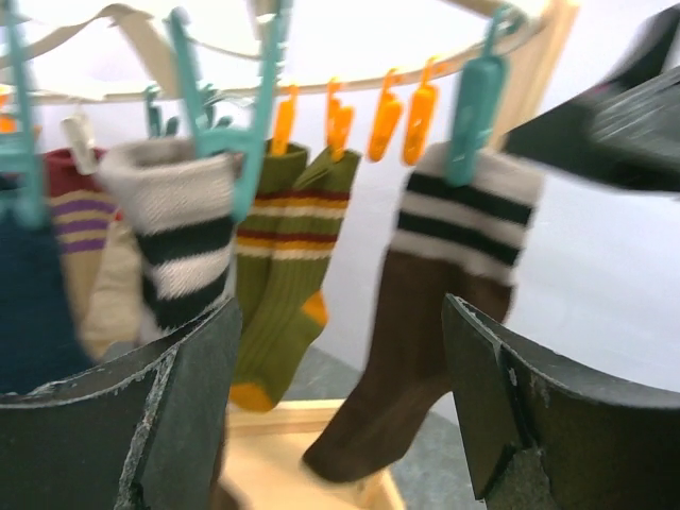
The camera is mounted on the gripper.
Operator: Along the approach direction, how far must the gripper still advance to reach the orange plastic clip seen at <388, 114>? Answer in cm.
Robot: 22.2
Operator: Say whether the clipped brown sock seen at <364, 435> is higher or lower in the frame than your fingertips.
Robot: lower
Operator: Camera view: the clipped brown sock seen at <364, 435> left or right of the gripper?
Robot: right
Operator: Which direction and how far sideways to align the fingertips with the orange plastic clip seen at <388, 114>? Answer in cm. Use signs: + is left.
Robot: -3.6
